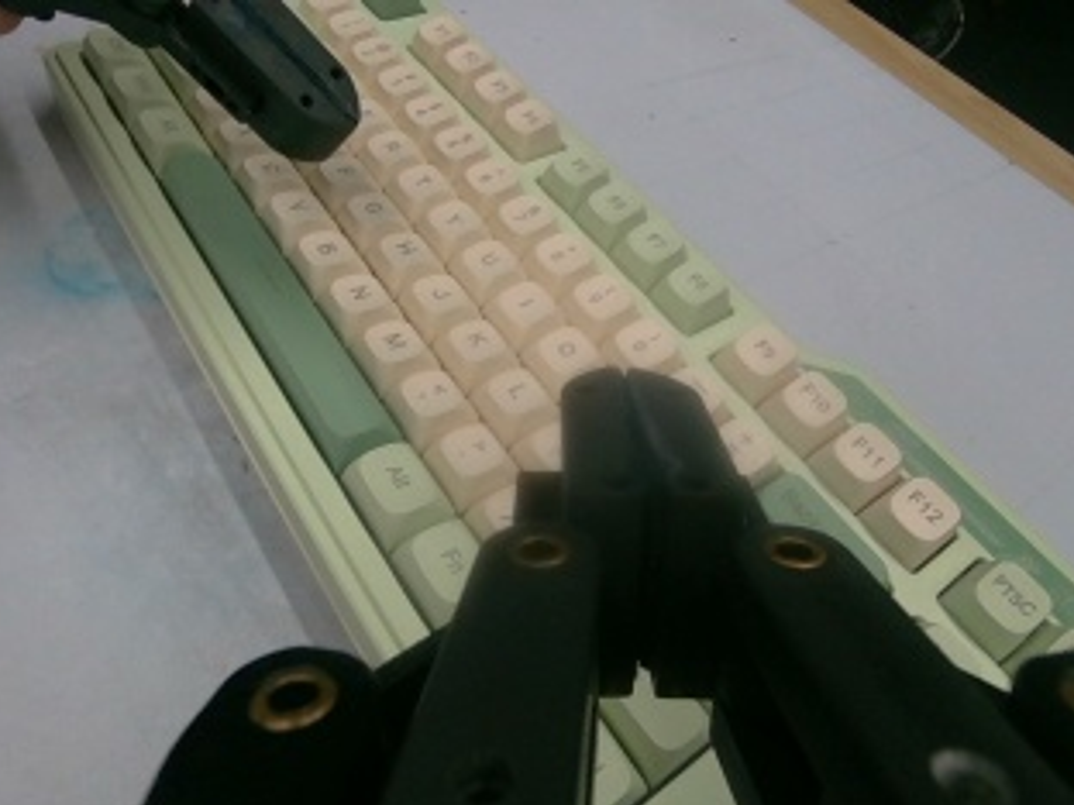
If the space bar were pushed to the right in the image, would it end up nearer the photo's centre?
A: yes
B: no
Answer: A
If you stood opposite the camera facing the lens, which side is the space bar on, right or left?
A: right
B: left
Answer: A
